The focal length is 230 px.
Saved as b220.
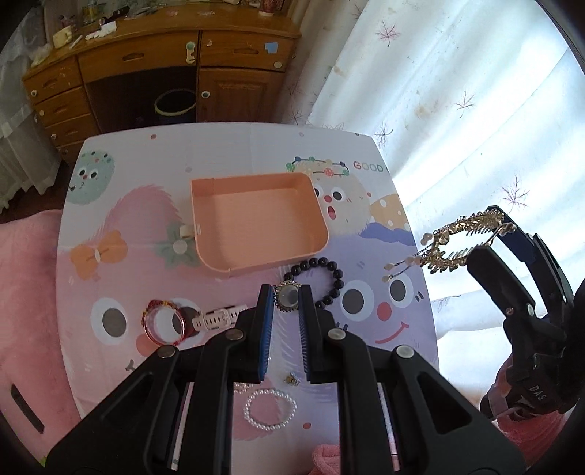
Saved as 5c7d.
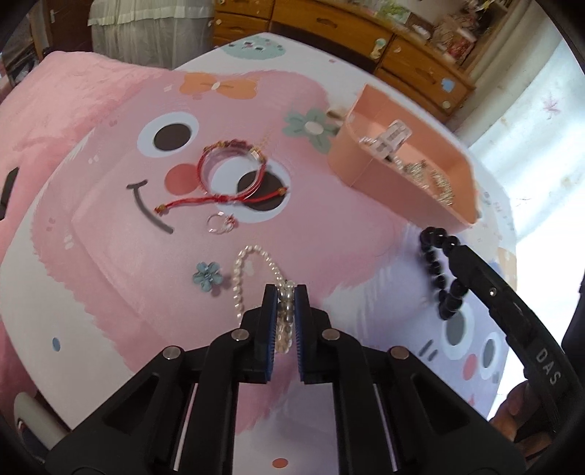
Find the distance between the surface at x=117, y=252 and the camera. approximately 6 inches
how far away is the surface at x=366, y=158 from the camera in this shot approximately 7 inches
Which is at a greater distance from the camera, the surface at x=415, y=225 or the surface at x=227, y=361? the surface at x=415, y=225
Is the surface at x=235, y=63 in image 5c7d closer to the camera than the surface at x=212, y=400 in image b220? no
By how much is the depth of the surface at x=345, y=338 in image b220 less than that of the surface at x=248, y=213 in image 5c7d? 4 inches
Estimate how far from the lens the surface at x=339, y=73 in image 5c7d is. approximately 12 inches
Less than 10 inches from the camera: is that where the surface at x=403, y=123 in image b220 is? no
